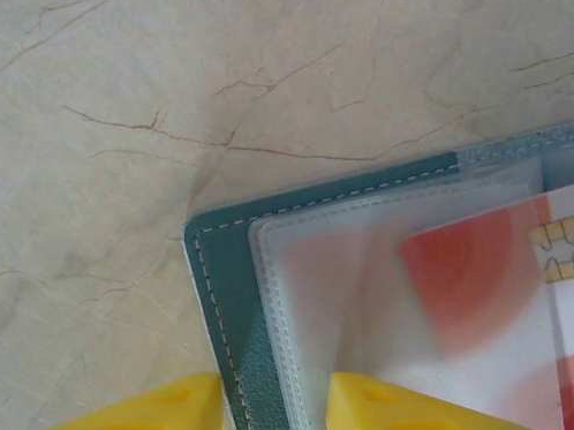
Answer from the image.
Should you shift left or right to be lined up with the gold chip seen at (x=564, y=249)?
Right, judging by the image.
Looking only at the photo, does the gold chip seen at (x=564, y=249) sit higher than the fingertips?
Yes.
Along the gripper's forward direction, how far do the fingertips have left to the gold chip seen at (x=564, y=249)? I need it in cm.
1.1 cm or so.
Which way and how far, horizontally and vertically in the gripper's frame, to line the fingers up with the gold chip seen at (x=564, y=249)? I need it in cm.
Move 5.8 cm to the right and 2.8 cm up.
